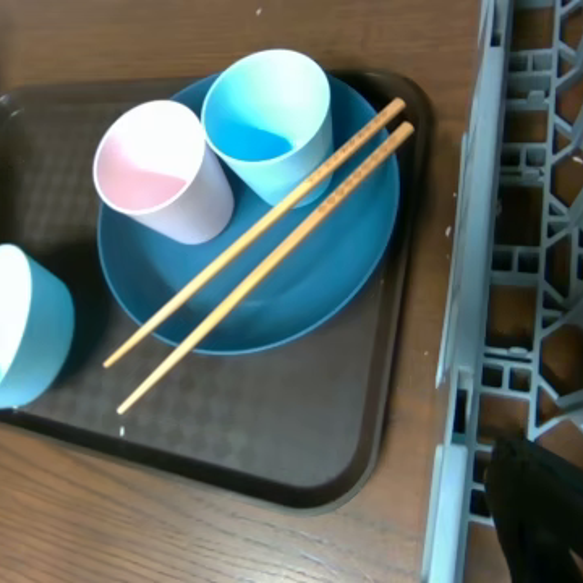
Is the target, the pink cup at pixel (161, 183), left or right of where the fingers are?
left

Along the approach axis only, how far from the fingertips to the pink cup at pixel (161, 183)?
29.6cm

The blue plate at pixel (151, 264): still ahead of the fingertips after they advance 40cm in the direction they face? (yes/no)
no

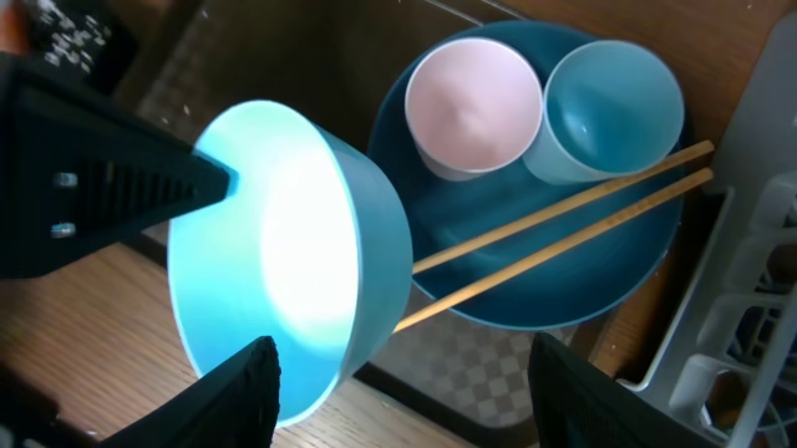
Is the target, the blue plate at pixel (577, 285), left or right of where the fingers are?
right

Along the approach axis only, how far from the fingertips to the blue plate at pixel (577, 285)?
16.2cm

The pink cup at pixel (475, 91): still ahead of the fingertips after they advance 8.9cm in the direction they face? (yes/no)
yes

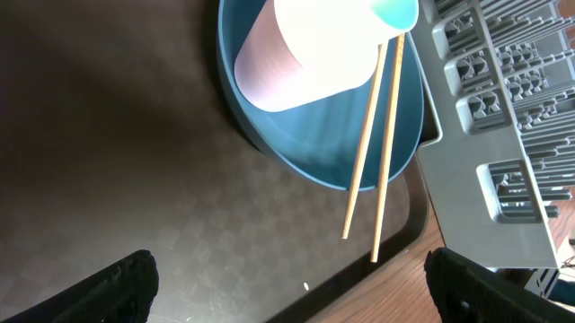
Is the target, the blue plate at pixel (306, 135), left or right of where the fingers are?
right

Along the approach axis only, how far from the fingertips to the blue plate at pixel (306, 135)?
16.6cm

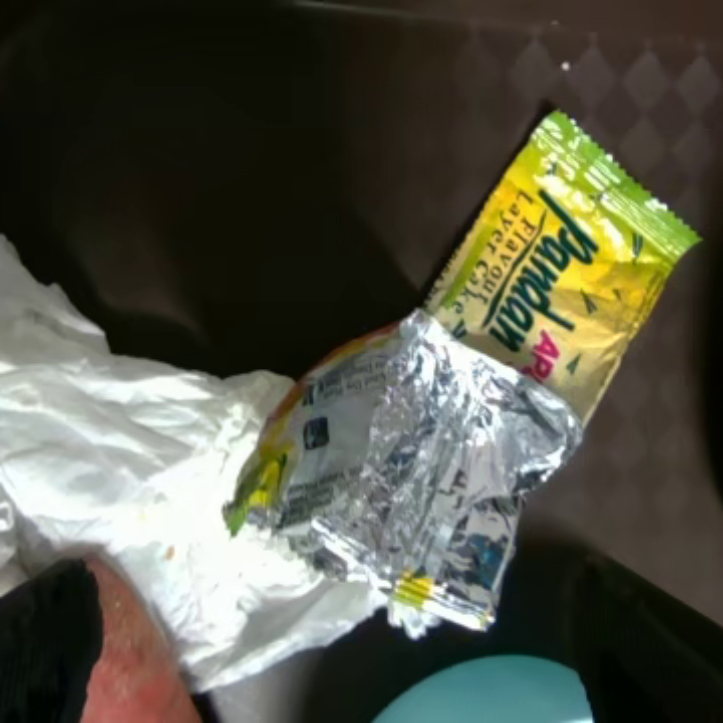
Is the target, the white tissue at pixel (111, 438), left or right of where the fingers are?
left

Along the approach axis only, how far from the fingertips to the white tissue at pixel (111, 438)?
5.3cm

